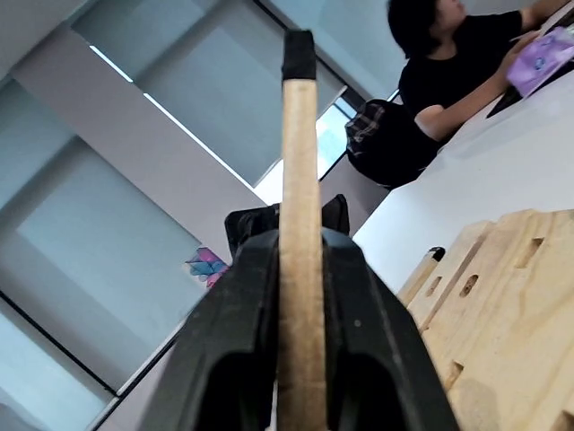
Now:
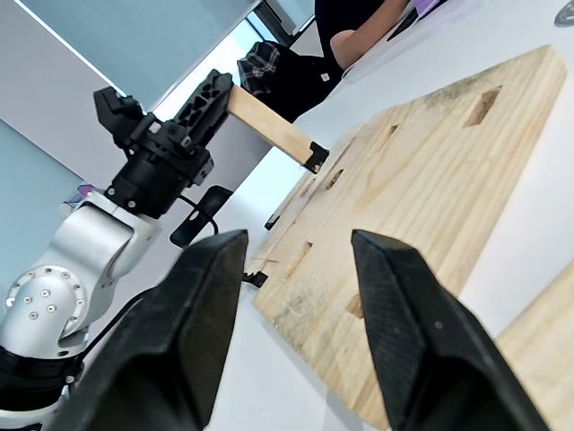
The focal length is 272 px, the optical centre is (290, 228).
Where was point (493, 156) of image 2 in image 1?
out of view
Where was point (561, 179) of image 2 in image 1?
out of view
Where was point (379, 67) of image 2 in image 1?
[486, 149]
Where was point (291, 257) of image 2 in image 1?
hidden
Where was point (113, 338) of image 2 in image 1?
on the gripper
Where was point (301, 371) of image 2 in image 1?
out of view
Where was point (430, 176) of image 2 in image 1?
out of view
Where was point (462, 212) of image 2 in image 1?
out of view
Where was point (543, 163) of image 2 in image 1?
out of view
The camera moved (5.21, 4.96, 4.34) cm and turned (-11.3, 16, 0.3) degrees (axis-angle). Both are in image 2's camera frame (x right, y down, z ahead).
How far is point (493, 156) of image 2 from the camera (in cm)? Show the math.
In image 1: out of view, so can't triangulate
Estimated depth ≈ 14.2 cm
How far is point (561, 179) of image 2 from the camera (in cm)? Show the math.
In image 1: out of view, so can't triangulate
Estimated depth ≈ 12.8 cm
